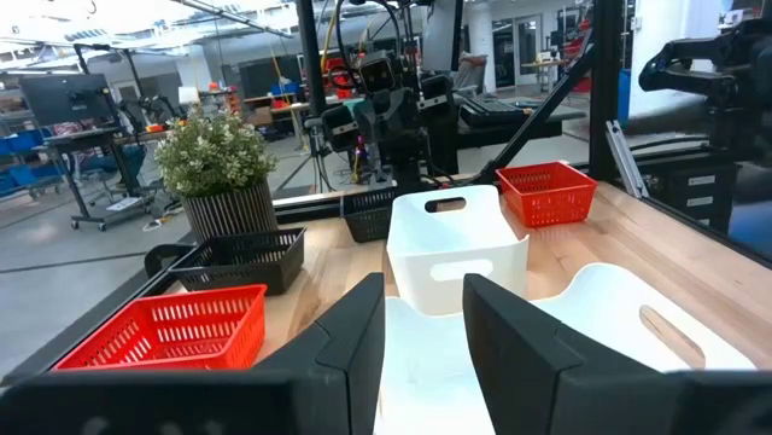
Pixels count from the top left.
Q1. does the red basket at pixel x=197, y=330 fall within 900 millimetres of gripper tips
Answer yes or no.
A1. yes

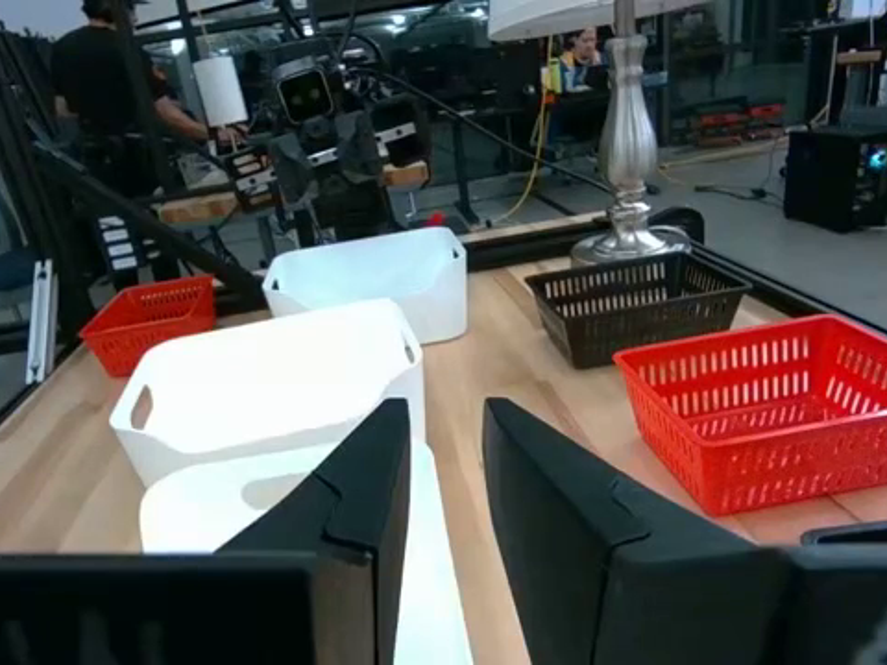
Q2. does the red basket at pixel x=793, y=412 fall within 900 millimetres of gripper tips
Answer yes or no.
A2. yes

